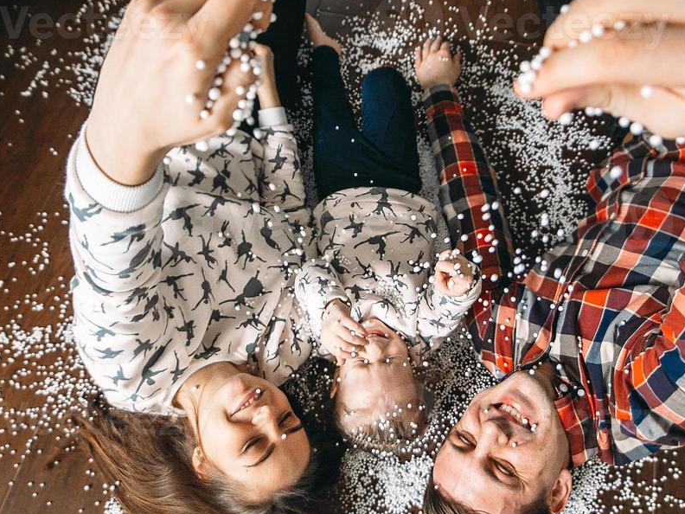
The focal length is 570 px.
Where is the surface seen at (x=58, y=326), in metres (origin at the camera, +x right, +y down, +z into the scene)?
(-0.66, 0.16, 1.48)

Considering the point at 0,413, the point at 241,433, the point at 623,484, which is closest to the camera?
the point at 241,433

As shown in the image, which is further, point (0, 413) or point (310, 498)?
point (0, 413)

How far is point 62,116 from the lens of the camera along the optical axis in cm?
169

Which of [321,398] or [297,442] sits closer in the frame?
[297,442]

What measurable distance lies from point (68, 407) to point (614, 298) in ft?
4.03

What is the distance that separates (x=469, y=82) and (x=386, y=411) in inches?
38.0

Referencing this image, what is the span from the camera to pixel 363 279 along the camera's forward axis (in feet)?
4.00

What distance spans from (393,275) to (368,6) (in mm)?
936

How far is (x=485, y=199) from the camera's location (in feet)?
4.24

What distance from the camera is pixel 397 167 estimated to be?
1.38 meters

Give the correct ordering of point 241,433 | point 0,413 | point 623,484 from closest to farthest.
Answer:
point 241,433 < point 623,484 < point 0,413

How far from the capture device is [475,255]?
1160 mm

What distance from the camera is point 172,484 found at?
3.60ft

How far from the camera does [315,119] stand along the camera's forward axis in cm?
148

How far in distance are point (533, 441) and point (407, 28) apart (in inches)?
47.5

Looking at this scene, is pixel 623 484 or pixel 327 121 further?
pixel 327 121

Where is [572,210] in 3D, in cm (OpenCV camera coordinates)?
(60, -12, 140)

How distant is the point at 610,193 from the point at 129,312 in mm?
1009

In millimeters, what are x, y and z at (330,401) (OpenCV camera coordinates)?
(-17, 302, 1223)

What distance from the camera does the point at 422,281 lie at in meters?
1.20

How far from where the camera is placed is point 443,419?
1.32 metres

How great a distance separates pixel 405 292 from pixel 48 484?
90cm
